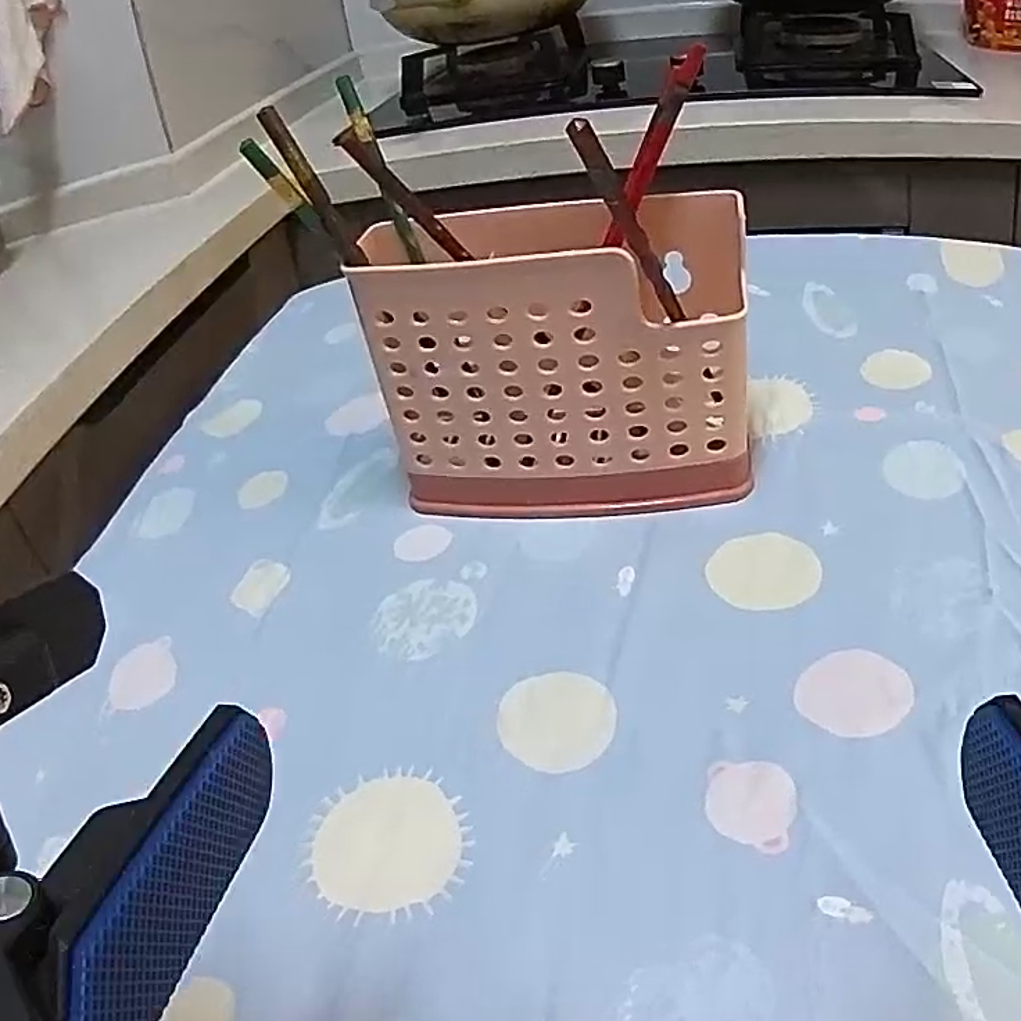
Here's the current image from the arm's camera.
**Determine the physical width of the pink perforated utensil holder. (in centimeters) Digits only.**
17.7

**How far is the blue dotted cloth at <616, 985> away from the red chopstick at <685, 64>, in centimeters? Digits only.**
37.3

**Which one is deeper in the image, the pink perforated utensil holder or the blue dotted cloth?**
pink perforated utensil holder

